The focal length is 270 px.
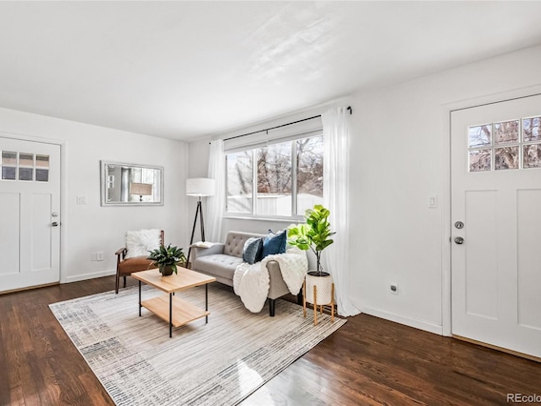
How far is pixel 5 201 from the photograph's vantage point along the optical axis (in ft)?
12.1

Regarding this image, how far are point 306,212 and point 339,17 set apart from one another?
1.82 meters

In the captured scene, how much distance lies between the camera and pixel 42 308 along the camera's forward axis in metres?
3.19

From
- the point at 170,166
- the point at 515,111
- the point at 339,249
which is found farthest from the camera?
the point at 170,166

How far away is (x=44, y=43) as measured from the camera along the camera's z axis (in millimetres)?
2135

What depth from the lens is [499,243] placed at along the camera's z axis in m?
2.45

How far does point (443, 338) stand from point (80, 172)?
529cm

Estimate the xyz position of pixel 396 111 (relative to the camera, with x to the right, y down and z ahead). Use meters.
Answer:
(1.35, -0.98, 2.97)

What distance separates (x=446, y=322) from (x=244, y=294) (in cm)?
202

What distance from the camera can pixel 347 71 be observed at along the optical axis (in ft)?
8.79

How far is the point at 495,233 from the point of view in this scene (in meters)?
2.46

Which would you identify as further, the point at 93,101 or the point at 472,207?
the point at 93,101

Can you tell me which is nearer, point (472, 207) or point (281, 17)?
point (281, 17)

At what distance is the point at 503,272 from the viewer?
2426mm

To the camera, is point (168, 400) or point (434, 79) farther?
point (434, 79)

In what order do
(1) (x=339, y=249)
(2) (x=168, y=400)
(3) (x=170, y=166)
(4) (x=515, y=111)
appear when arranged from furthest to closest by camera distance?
(3) (x=170, y=166) > (1) (x=339, y=249) > (4) (x=515, y=111) > (2) (x=168, y=400)

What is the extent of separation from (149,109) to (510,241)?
13.8 feet

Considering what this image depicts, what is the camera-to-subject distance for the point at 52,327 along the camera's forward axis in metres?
2.70

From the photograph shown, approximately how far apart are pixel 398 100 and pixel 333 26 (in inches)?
53.3

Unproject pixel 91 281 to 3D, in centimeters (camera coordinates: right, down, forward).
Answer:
(-283, 124, 427)

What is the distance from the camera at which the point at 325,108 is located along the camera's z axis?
354 cm

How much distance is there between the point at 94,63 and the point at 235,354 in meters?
2.85

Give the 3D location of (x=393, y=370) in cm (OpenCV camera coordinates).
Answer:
(93, 126, 210)
